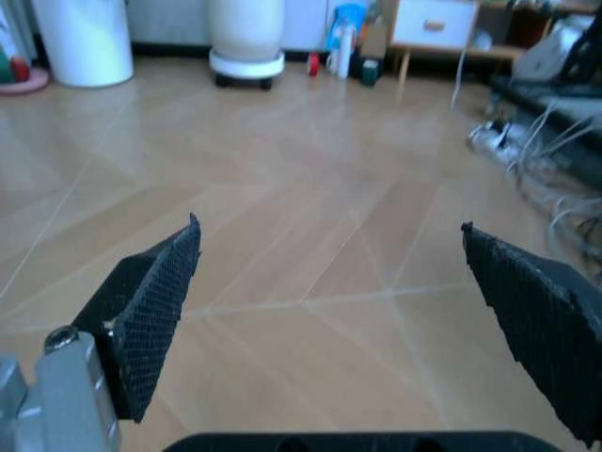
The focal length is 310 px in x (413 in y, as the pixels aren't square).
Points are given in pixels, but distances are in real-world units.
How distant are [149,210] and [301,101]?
0.911 metres

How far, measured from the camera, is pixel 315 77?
179.1cm

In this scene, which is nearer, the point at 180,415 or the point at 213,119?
the point at 180,415

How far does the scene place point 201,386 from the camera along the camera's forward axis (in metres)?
0.516

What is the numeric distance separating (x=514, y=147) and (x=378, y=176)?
2.204 feet

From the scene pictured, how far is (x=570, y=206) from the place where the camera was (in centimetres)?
101.6

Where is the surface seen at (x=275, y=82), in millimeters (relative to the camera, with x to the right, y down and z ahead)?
(-128, -601, 1673)

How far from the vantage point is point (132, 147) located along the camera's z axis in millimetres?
1056

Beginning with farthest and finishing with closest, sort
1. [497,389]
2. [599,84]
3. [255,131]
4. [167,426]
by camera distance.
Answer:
[599,84]
[255,131]
[497,389]
[167,426]

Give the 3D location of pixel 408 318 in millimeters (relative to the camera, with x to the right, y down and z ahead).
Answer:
(236, 145, 651)

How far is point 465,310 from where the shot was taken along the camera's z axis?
68.2 cm

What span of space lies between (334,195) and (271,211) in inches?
8.30

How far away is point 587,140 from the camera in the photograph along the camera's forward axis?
1.058 m

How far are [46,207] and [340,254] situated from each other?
0.778 m

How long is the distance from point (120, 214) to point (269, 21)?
3.270ft

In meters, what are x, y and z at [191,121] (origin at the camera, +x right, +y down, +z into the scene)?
(-0.436, -0.328, 1.237)

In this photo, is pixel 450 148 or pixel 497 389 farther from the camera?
pixel 450 148

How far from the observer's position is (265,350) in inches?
22.53

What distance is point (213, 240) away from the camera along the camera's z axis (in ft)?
2.506

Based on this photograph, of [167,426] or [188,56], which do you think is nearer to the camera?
[167,426]

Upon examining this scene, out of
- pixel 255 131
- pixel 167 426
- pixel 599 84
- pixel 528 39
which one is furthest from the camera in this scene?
pixel 528 39

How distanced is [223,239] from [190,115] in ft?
2.241

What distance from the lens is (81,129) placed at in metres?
1.110
